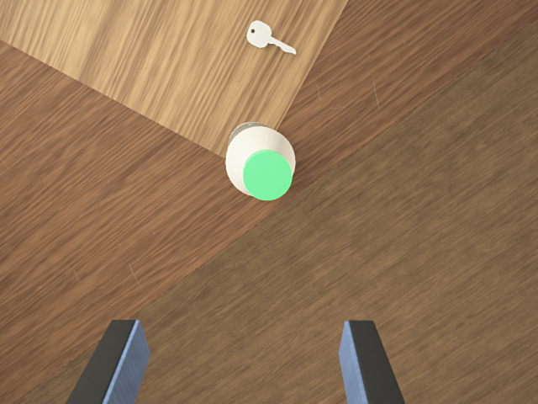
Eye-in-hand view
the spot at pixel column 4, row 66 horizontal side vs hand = left
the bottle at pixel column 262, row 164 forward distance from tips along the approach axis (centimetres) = 10
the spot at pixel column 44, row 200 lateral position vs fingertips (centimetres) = left: 23
